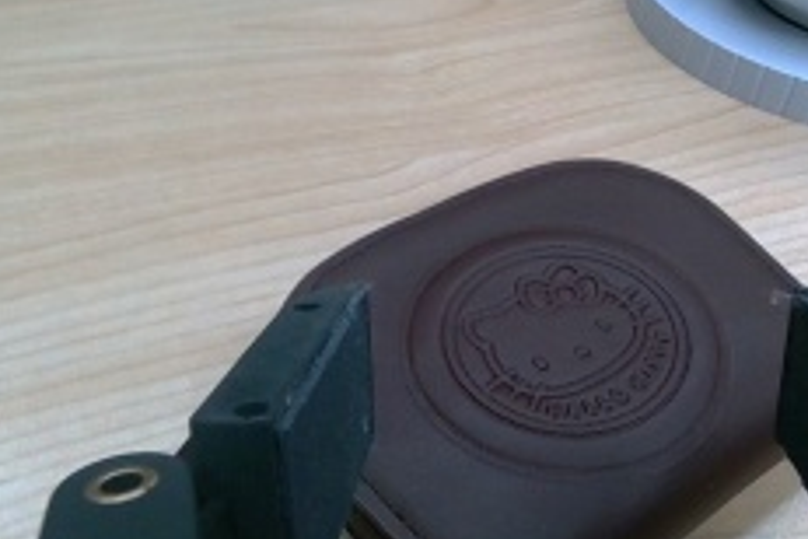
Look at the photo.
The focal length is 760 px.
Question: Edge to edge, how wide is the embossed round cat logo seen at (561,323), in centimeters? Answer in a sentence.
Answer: Width-wise, the embossed round cat logo seen at (561,323) comes in at 4.7 centimeters.

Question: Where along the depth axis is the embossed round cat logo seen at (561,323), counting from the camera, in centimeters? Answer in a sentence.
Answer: In camera coordinates, the embossed round cat logo seen at (561,323) has a depth of 15.1 centimeters.

